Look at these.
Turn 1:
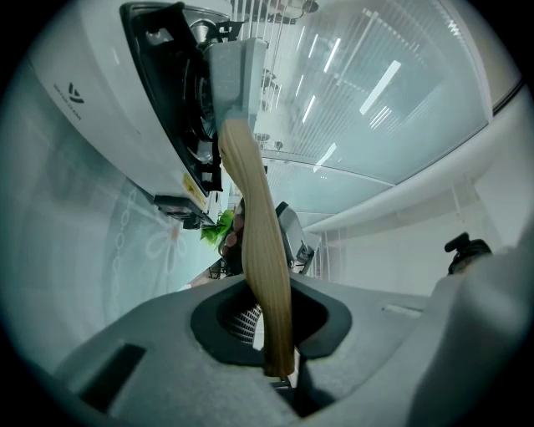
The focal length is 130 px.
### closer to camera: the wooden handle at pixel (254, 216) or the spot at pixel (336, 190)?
wooden handle at pixel (254, 216)

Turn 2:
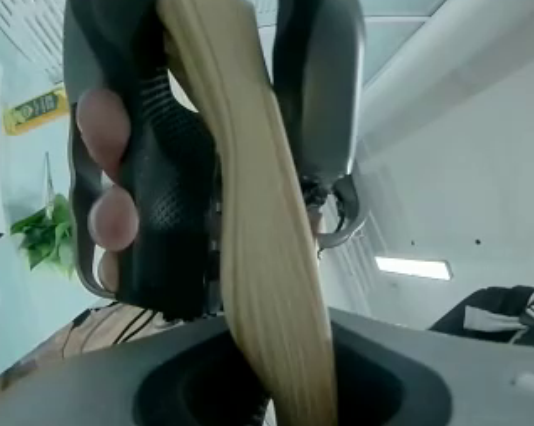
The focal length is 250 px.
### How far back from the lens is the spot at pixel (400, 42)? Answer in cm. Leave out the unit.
106.4

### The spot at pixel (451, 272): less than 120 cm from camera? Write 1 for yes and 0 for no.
0

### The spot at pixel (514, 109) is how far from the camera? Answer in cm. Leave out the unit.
133.0

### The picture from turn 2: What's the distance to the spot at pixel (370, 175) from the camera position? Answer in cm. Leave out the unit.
326.9

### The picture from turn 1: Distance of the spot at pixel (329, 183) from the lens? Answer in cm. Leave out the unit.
102.4

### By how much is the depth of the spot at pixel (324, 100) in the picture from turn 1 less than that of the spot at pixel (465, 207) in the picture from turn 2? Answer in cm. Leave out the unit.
170.1

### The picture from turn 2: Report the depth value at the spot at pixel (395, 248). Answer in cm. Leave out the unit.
335.7

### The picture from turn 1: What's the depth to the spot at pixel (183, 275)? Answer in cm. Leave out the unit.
23.9

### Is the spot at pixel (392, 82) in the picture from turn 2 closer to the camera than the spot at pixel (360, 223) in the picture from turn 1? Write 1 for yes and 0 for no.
1

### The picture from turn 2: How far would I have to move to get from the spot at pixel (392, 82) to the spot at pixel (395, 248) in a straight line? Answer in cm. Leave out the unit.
249.1

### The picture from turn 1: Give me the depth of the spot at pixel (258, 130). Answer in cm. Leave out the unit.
57.3

